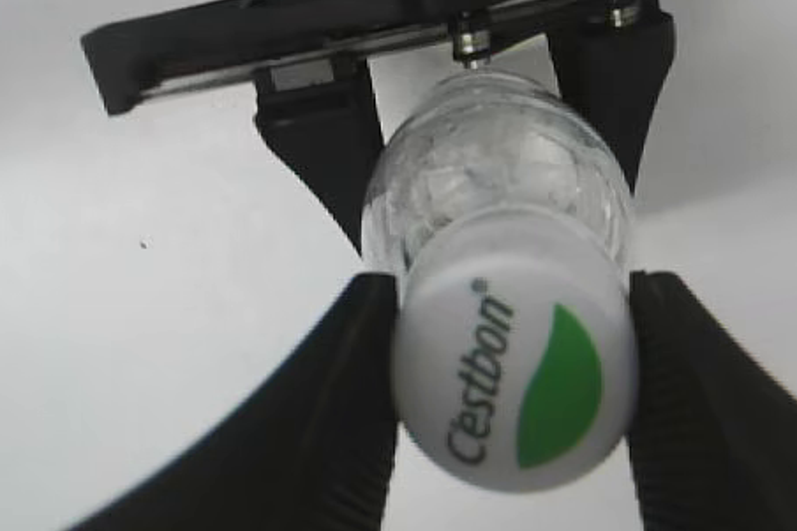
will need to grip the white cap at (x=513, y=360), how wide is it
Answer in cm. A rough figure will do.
About 3 cm across.
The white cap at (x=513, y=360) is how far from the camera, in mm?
Around 98 mm.
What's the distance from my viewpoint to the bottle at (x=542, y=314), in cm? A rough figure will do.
10 cm or so.
